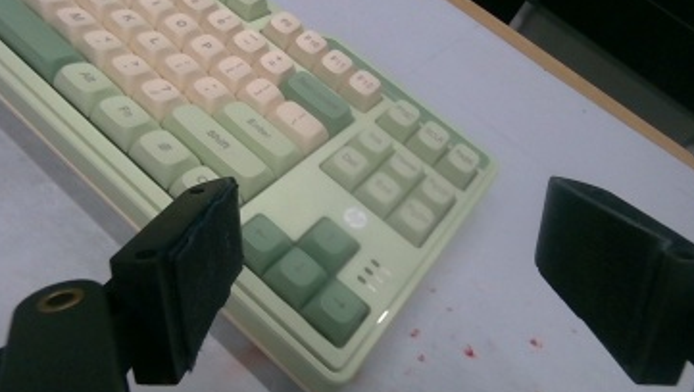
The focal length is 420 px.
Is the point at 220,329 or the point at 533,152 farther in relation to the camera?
the point at 533,152

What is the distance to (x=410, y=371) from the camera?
0.572 feet

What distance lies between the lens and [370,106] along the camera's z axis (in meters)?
0.221

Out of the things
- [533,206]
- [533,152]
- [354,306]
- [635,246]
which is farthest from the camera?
[533,152]

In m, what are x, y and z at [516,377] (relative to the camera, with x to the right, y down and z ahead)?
(0.077, 0.083, 0.190)

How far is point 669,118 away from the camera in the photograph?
1419 millimetres

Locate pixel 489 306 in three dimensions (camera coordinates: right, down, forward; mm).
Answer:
(72, 56, 209)

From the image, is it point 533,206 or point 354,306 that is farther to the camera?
point 533,206

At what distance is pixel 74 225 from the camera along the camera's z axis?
16.4cm

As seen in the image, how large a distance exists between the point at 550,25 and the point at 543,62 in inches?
48.85

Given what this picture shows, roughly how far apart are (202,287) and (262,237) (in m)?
0.077

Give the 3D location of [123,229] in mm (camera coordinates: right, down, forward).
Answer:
(-89, 13, 169)

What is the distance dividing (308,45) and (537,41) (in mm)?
1564

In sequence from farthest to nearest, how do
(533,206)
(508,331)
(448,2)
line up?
(448,2) → (533,206) → (508,331)

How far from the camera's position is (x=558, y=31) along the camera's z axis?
147.2cm

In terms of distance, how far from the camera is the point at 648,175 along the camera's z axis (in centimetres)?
34.6

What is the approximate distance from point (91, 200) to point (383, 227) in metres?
0.121

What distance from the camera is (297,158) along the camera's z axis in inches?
7.35

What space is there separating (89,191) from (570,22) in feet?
5.465

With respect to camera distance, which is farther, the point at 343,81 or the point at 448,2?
the point at 448,2

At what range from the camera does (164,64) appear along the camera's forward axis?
0.191m

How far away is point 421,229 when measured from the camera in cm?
18.1

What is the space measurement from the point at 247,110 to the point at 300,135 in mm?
27
